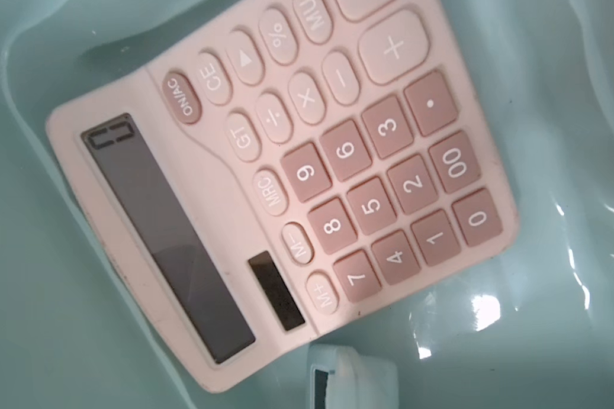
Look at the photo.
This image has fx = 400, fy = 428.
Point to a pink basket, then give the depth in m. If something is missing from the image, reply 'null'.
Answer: null
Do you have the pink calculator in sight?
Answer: Yep.
